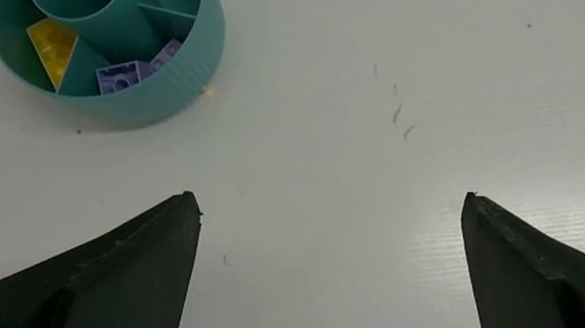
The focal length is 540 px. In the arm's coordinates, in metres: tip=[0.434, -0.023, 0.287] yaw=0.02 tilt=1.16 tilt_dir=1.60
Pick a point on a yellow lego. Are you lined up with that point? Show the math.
Yellow lego: at (52, 40)
Where the gripper would land if lowered vertically: (344, 266)
Gap right in the image ~ -0.210 m
Gap up in the image ~ 0.156 m
Image right, in the arm's axes = (cos(yaw), sin(yaw)) = (cos(0.02), sin(0.02)) = (1.000, 0.020)
Image up, in the arm's axes = (-sin(yaw), cos(yaw)) = (-0.020, 1.000)
Move = gap right * image right + gap up * image up = -0.210 * (1.000, 0.020) + 0.156 * (-0.020, 1.000) = (-0.213, 0.152) m
Target = tip + move = (0.434, -0.023) + (-0.213, 0.152) = (0.221, 0.129) m
Distance to move = sqrt((-0.213)**2 + 0.152**2) = 0.262 m
Lined up (within 0.02 m)? 0.262 >= 0.02, so no
